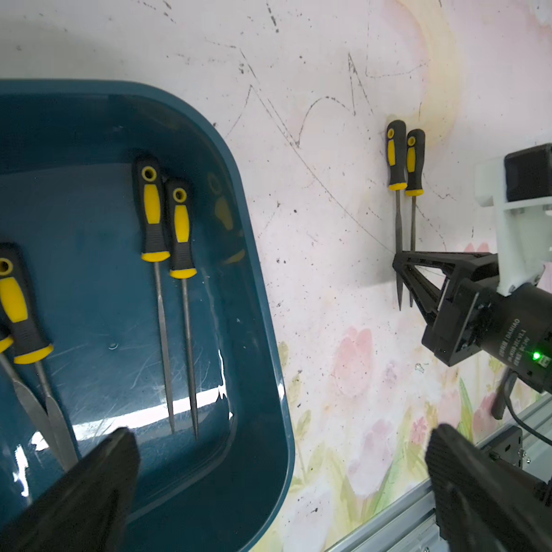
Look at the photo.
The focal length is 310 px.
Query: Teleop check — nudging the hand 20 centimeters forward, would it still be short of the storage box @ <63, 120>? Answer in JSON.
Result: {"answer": false}
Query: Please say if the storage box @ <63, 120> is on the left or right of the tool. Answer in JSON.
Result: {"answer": "left"}
